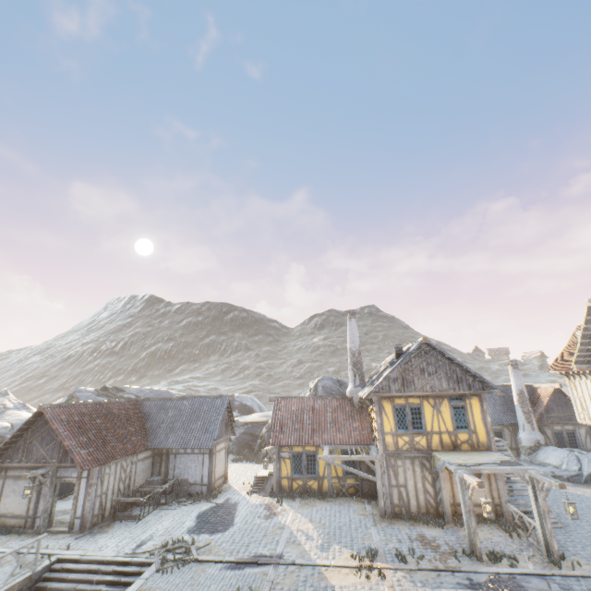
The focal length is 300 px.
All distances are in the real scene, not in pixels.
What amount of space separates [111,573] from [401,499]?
13229mm

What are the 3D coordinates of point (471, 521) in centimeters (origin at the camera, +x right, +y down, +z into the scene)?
(690, 886, 1159)

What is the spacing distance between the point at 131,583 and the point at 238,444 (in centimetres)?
2000

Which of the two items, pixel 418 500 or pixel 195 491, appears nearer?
pixel 418 500

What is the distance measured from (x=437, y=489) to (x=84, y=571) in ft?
52.8

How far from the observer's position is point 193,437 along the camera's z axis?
1970 cm

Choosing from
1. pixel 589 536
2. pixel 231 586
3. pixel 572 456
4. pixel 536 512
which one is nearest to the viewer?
pixel 231 586

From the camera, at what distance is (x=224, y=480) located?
69.9 ft

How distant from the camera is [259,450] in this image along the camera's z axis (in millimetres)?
28844

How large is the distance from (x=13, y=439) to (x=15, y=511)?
11.6 ft

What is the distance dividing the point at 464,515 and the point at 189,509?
14235 millimetres

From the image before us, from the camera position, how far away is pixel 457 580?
33.5ft

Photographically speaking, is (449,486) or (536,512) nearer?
(536,512)

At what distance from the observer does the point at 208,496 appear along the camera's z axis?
1839cm

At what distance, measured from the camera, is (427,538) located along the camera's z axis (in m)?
13.0

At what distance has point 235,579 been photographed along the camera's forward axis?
35.0 ft

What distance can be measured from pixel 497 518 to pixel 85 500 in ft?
66.7

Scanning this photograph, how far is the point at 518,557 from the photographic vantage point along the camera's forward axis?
11414mm

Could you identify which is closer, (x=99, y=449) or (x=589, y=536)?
(x=589, y=536)

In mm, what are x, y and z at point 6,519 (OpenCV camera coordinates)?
(-14795, 11444, 15102)

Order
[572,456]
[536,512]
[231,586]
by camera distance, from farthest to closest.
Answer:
1. [572,456]
2. [536,512]
3. [231,586]

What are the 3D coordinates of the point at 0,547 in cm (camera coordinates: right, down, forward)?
(-1338, 1141, 1340)

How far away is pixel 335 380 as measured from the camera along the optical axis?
30719 mm
